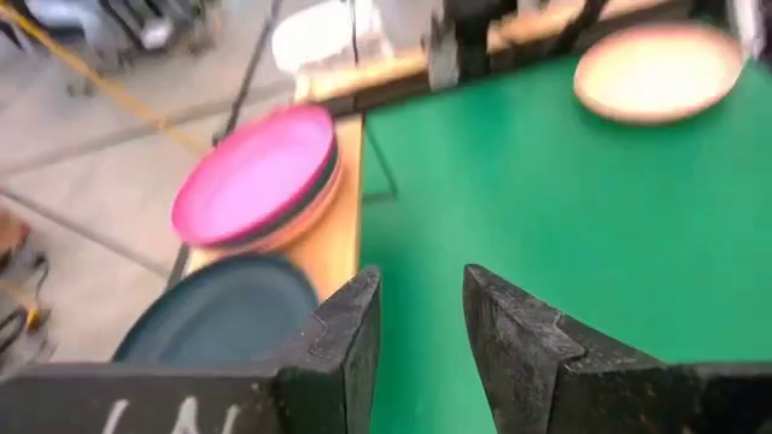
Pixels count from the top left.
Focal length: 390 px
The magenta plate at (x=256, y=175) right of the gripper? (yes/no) no
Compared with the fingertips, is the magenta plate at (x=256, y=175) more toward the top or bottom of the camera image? top
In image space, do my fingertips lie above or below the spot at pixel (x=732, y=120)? below
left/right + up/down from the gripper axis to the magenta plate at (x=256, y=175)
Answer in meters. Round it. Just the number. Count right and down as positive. [-0.16, 0.04]
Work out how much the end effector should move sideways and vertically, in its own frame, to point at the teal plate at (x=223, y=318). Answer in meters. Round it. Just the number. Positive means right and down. [-0.16, 0.14]
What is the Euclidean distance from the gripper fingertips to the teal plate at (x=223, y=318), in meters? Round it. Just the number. 0.29
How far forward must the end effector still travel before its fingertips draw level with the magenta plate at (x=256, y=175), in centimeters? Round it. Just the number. 32
